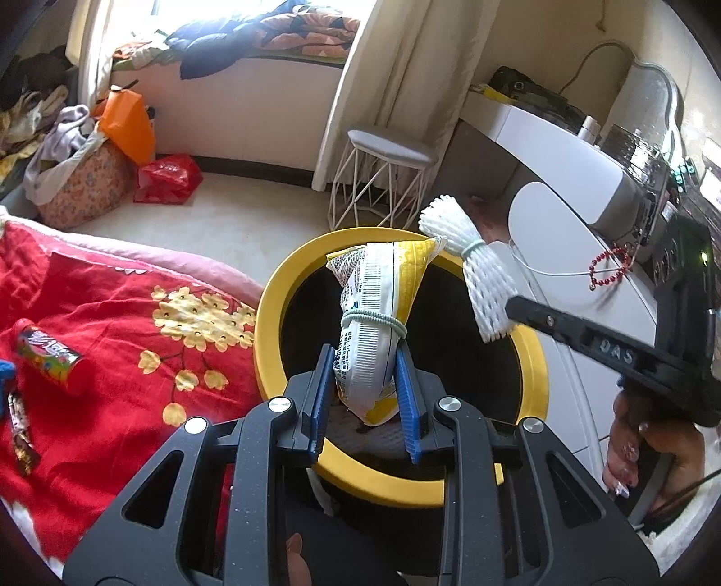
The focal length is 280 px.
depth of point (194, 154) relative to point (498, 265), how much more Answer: Estimated 0.973 meters.
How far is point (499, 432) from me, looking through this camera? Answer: That's 0.069 meters.
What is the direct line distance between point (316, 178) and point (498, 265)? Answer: Straight line: 1.003 meters.
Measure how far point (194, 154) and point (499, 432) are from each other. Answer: Close to 1.622 meters.
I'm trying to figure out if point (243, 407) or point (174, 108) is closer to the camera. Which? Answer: It looks like point (243, 407) is nearer.
